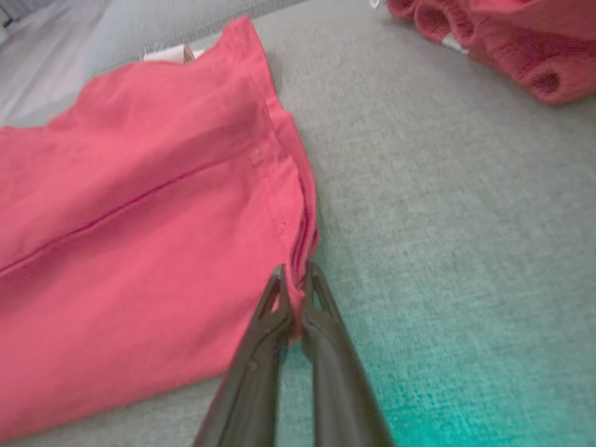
Could you figure out which of pixel [33, 86] and pixel [351, 181] is farther away? Answer in JSON.
Answer:
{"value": "pixel [33, 86]"}
Is the garment located at [113, 218] or is pixel [91, 166] the farther one from the camera? Answer in JSON.
Answer:
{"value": "pixel [91, 166]"}
How far do you reckon the garment located at [113, 218] is from pixel [403, 59], in centimetres? Answer in JSON.
Answer:
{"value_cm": 16.6}
Measure the straight-line distance from pixel [276, 172] to pixel [91, 166]. In centimetres, please. Answer in JSON.
Answer:
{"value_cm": 11.8}
Tell me the distance from the camera to pixel [403, 59]. In centimetres, please. Answer in JSON.
Answer:
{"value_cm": 17.2}
Distance from camera to pixel [463, 116]: does it exceed 24 centimetres? Answer in JSON.
Answer:
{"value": false}
